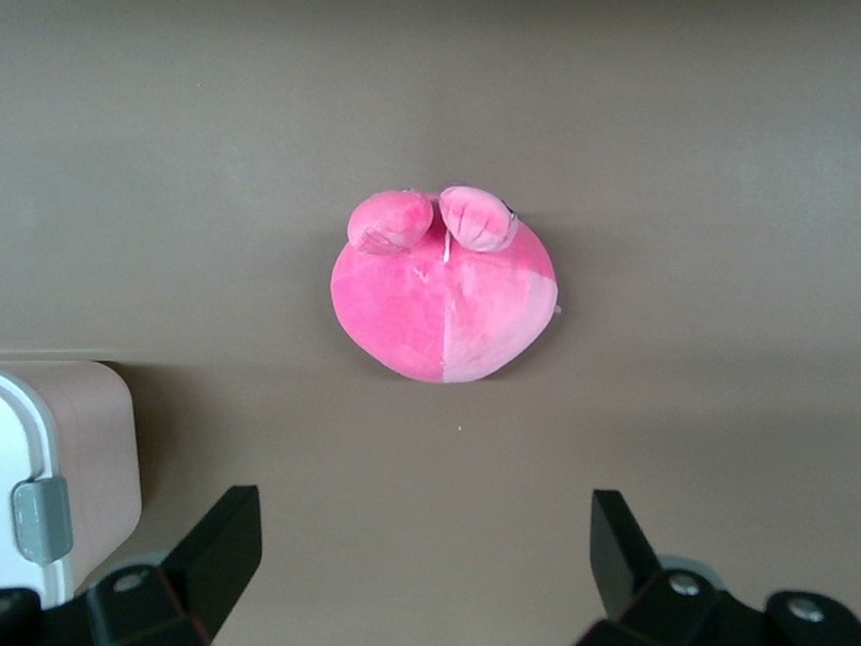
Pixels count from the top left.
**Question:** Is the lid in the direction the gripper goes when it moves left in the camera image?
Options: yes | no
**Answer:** yes

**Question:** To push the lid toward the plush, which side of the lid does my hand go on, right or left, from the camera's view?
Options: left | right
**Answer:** left

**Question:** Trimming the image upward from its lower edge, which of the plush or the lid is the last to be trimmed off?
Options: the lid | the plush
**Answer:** the plush

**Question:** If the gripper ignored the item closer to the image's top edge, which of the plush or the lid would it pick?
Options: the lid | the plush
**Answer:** the lid

